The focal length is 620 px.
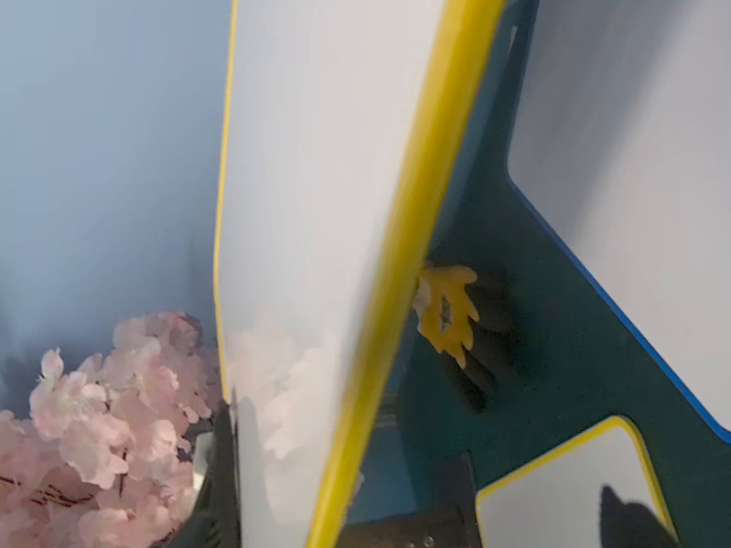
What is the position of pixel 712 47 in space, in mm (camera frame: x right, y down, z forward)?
(185, -113, 306)

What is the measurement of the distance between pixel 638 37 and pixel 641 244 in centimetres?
12.0

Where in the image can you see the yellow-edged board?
(357, 66)

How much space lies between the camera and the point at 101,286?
2.196 feet

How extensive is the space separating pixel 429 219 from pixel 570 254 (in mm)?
387

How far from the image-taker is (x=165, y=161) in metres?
0.565

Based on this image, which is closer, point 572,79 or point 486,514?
point 572,79

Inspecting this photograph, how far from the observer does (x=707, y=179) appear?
31.8 cm

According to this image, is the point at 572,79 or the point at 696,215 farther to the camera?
the point at 572,79

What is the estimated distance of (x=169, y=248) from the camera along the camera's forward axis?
0.648 m

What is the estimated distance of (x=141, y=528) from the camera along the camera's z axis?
0.571m

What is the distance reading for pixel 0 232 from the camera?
58.6 cm

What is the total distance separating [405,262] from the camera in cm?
9.1

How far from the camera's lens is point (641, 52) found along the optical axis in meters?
0.358

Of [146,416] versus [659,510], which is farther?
[146,416]

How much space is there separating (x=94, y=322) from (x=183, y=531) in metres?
0.668

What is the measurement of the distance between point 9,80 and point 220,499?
38.1 cm

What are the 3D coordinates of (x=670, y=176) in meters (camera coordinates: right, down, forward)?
(0.177, -0.054, 0.343)
